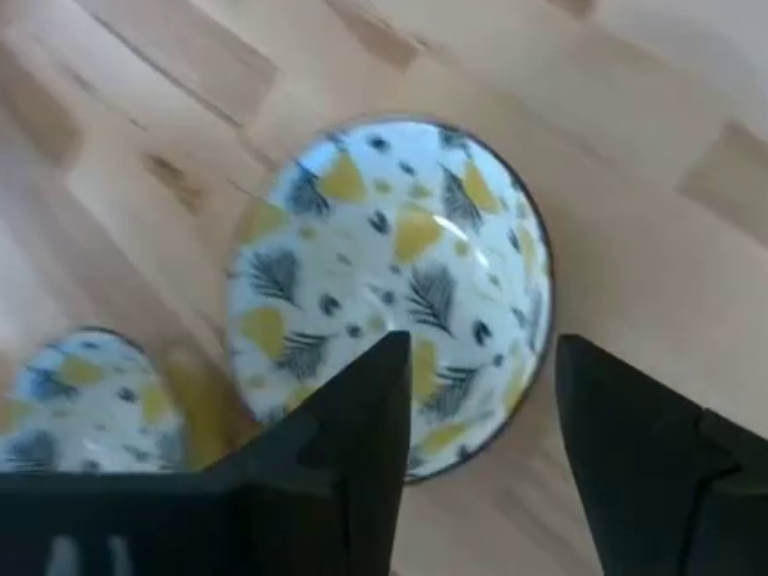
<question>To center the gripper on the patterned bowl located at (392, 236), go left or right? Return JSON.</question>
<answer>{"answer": "left"}</answer>
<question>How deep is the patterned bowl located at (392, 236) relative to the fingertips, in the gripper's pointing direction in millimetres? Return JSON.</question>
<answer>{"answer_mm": 128}</answer>
